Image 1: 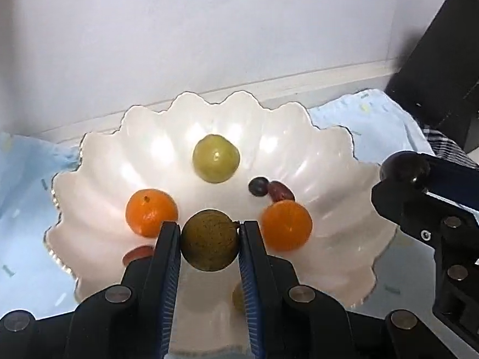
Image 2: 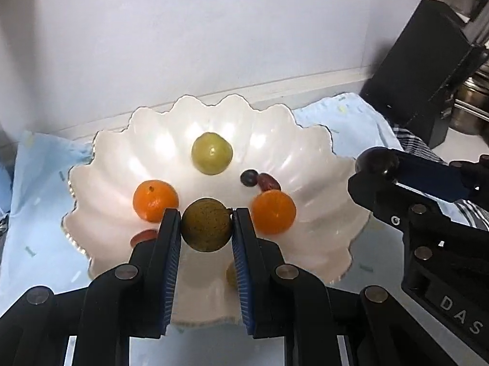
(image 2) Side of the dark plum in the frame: right.
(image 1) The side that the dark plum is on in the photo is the right.
